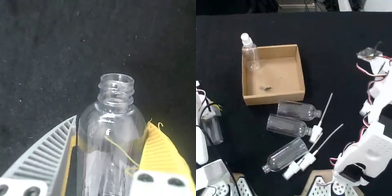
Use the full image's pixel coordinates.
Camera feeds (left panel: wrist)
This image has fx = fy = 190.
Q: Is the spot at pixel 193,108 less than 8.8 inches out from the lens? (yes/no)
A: Yes.
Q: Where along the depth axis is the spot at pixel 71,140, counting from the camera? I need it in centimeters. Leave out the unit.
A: 10.9
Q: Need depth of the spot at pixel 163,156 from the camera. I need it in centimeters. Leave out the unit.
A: 9.3
